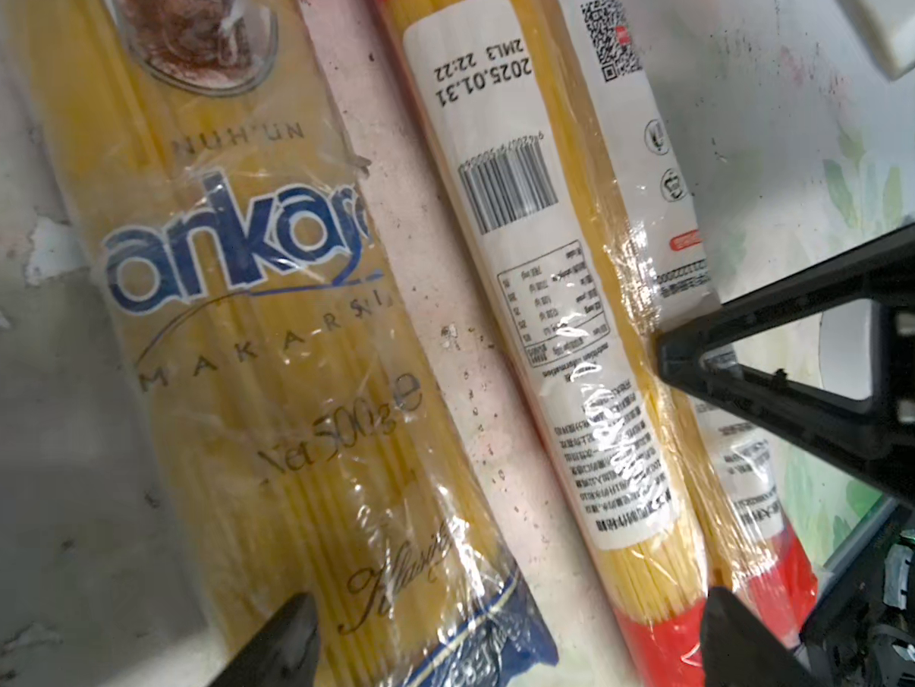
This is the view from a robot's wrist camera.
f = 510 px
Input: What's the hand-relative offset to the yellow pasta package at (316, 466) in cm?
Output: left by 4.1 cm, up by 1.0 cm, forward by 2.1 cm
